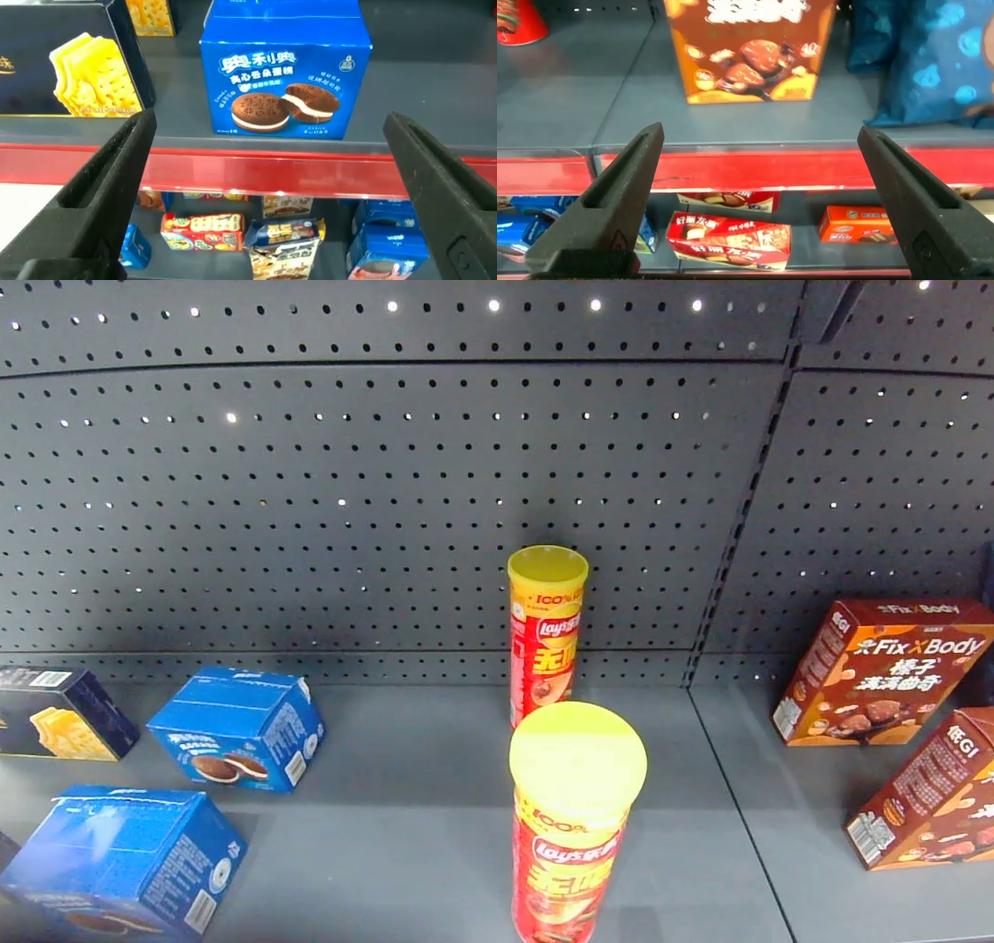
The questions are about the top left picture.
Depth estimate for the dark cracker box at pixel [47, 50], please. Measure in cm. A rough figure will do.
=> Close to 22 centimeters.
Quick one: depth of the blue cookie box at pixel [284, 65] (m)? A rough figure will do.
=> Estimated at 0.20 meters.
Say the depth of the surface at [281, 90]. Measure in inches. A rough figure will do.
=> Around 8 inches.
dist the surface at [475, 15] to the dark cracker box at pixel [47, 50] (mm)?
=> It's about 494 millimeters.
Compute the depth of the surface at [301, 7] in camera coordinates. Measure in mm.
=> Looks like 214 millimeters.
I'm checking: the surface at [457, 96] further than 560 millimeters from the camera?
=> no
